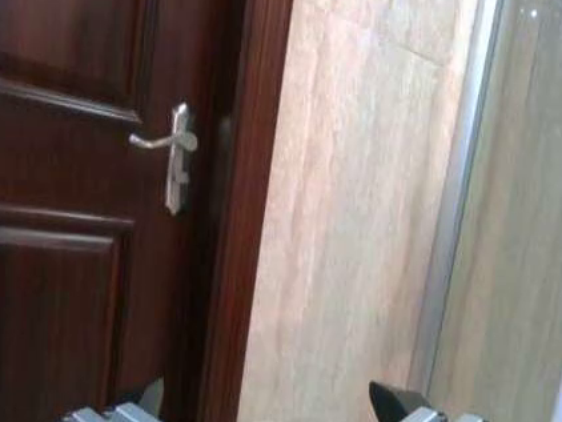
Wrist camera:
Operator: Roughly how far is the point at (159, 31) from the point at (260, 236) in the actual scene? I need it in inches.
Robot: 12.3 in
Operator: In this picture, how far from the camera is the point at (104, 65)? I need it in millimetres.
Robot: 694 mm
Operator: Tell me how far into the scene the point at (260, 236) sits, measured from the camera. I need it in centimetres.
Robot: 75.8 cm
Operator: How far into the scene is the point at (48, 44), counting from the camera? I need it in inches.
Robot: 25.4 in
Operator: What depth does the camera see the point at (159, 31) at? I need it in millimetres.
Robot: 736 mm
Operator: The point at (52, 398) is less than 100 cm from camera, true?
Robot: Yep
